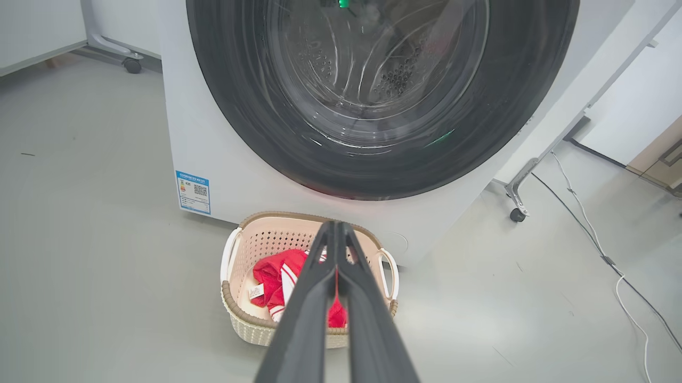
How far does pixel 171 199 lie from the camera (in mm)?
612

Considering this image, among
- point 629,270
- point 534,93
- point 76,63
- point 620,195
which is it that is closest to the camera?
point 534,93

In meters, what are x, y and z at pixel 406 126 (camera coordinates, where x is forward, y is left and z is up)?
(0.432, -0.109, 0.133)

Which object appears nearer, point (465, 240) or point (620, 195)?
point (465, 240)

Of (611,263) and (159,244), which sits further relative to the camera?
(611,263)

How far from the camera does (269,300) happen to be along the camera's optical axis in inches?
19.30

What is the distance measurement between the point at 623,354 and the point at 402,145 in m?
0.994

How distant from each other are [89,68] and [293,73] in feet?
3.335

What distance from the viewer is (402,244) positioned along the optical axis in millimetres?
609

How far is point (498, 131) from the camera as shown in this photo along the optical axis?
1.206 ft

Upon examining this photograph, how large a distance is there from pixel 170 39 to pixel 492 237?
106.5 cm

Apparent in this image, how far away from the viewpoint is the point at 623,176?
2.600 meters

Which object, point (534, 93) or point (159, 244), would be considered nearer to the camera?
point (534, 93)

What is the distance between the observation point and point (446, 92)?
0.396m

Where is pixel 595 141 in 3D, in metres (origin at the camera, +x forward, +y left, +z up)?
(2.712, -2.759, 0.717)

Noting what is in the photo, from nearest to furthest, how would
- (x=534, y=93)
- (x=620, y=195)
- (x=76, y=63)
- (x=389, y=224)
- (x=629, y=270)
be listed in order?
(x=534, y=93)
(x=389, y=224)
(x=76, y=63)
(x=629, y=270)
(x=620, y=195)

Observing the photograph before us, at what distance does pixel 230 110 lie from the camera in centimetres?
38.1

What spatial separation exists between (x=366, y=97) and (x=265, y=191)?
262 millimetres

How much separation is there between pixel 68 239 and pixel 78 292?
0.124 meters

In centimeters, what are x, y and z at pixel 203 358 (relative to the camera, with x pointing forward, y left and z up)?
(41.6, 22.4, -24.8)

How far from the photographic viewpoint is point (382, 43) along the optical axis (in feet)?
1.242

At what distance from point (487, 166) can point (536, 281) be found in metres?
0.654

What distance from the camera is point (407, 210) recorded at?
53.2 cm
